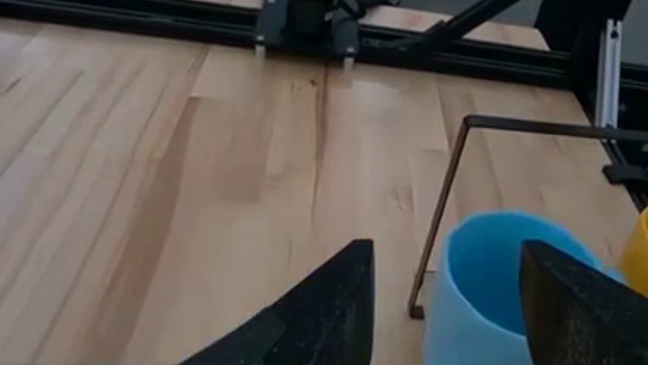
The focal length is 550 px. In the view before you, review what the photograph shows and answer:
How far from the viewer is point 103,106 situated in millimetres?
587

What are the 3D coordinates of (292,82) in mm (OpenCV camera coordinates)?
(-35, -117, 658)

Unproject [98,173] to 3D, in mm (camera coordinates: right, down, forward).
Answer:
(-194, -8, 513)

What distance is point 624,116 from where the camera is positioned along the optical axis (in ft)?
2.399

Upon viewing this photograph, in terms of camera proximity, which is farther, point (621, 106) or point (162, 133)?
point (621, 106)

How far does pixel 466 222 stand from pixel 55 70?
0.503 m

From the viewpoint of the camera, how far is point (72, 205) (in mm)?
483

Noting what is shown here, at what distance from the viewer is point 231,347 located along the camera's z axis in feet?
0.222

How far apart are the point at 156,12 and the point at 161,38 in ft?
0.163

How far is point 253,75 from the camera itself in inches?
25.93

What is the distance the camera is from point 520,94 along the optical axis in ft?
2.293

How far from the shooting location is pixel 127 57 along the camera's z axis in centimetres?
66.1

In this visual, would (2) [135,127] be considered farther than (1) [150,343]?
Yes

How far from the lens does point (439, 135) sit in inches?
23.93

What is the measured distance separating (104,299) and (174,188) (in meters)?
0.121

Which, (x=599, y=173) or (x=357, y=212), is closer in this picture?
(x=357, y=212)

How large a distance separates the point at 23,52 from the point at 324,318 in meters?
0.676

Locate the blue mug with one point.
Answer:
[497, 307]
